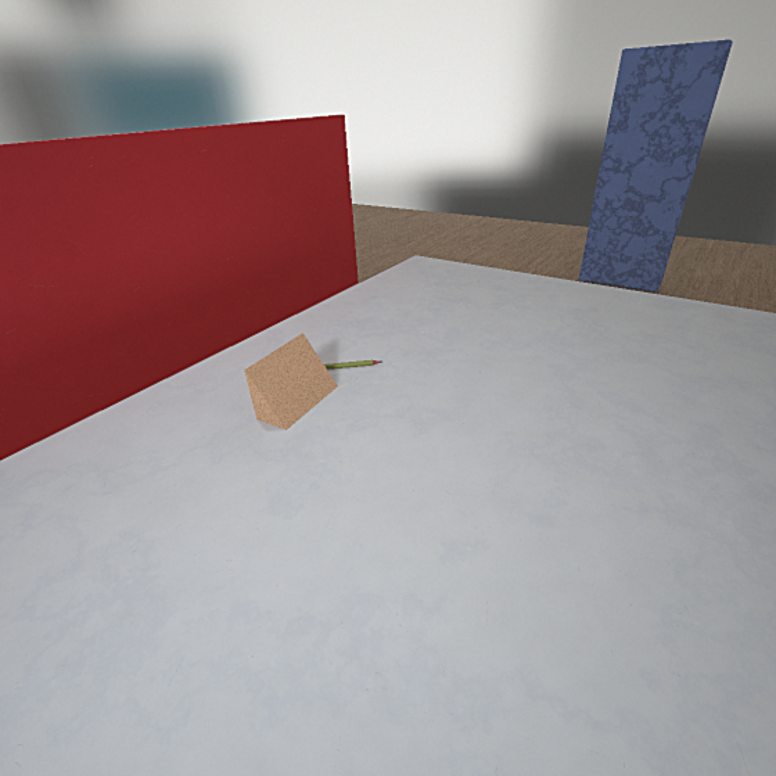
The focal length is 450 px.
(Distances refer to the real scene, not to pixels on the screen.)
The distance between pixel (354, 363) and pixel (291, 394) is 157 millimetres.
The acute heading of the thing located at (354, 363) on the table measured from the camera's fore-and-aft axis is 86 deg.
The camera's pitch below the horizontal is 33 deg.
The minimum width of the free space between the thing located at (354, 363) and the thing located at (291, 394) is 24 millimetres.
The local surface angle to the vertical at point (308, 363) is 34 deg.
